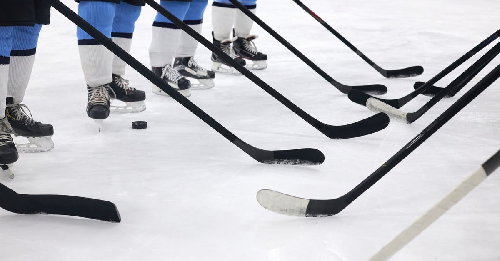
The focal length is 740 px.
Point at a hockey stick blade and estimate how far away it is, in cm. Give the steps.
Pixel: (283, 155)
Opposite edges: (233, 142), (324, 159)
Size in pixels = sqrt((324 - 233)^2 + (159 - 142)^2) = 93 px
Actual size: about 40.8 cm
Distance from the camera = focal length * actual size / size in pixels = 740 * 40.8 / 93 = 324.6 cm
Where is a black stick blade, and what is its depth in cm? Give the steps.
Pixel: (299, 204)
Opposite edges: (257, 199), (345, 207)
Size in pixels = sqrt((345 - 257)^2 + (207 - 199)^2) = 88 px
Actual size: about 33.6 cm
Distance from the camera = focal length * actual size / size in pixels = 740 * 33.6 / 88 = 282.5 cm
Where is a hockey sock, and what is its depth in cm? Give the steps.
Pixel: (22, 60)
Opposite edges: (15, 103), (28, 27)
Size in pixels = sqrt((28 - 15)^2 + (103 - 27)^2) = 77 px
Actual size: about 35.0 cm
Distance from the camera = focal length * actual size / size in pixels = 740 * 35.0 / 77 = 336.4 cm
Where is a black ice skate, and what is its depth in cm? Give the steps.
Pixel: (29, 129)
Opposite edges: (6, 100), (47, 151)
Size in pixels = sqrt((47 - 6)^2 + (151 - 100)^2) = 65 px
Actual size: about 30.1 cm
Distance from the camera = focal length * actual size / size in pixels = 740 * 30.1 / 65 = 342.7 cm
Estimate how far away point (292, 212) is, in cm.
279.5
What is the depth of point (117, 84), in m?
4.058
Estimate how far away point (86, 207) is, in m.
2.739
